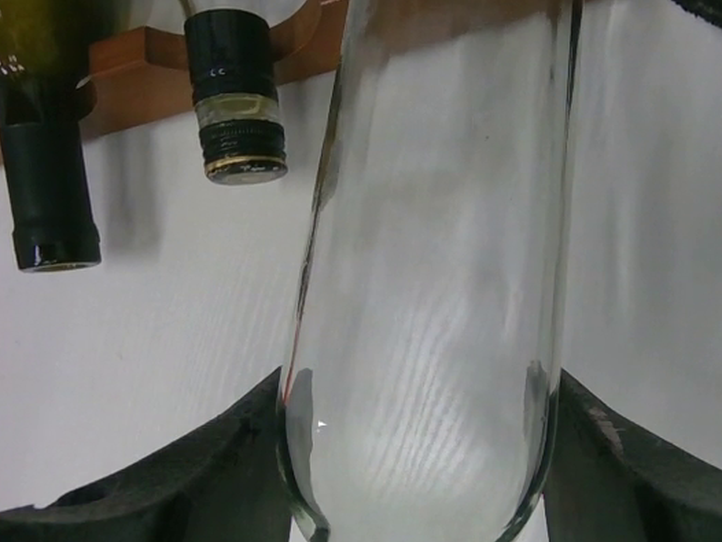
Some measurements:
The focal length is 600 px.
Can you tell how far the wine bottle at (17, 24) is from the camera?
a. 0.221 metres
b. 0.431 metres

a

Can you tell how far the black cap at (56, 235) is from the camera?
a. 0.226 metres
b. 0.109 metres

a

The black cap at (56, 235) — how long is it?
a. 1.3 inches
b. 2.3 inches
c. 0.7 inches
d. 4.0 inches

b

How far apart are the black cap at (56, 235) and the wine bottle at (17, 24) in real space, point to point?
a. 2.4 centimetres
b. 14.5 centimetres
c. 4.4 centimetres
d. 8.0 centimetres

d

